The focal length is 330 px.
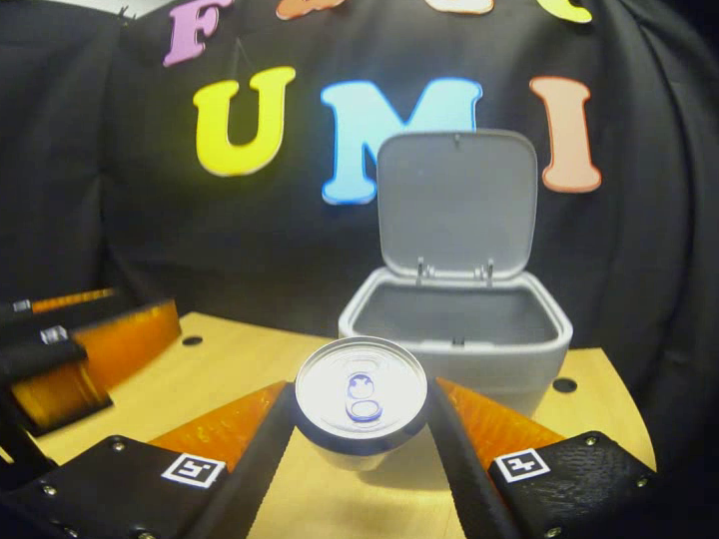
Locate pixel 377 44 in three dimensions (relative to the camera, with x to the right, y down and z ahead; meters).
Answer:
(0.041, -0.592, 0.569)

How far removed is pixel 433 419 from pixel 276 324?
2.404 ft

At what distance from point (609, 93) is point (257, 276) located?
41.13 inches

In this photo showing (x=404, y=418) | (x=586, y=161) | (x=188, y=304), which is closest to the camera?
(x=404, y=418)

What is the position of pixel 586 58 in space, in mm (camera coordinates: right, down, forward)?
(564, -577, 460)

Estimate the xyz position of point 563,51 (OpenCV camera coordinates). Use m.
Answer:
(0.497, -0.587, 0.472)

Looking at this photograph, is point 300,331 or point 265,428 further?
point 300,331

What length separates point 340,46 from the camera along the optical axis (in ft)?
1.930

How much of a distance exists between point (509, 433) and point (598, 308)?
778 millimetres

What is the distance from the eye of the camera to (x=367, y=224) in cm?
68.0

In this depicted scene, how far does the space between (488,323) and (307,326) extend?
1.598 feet

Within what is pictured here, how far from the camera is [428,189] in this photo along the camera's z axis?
37.5cm

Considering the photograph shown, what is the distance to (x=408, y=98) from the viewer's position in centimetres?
59.0

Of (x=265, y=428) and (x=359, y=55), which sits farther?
(x=359, y=55)

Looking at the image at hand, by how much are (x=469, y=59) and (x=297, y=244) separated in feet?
2.089

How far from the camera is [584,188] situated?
0.568 metres

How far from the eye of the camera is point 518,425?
0.308 ft

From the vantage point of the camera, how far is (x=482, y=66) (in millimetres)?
535

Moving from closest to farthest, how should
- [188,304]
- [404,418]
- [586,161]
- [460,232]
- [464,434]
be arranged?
1. [464,434]
2. [404,418]
3. [460,232]
4. [586,161]
5. [188,304]

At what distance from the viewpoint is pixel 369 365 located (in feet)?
0.454

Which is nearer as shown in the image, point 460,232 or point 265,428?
point 265,428

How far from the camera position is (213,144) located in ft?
2.311

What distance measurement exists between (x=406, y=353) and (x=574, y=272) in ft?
2.262
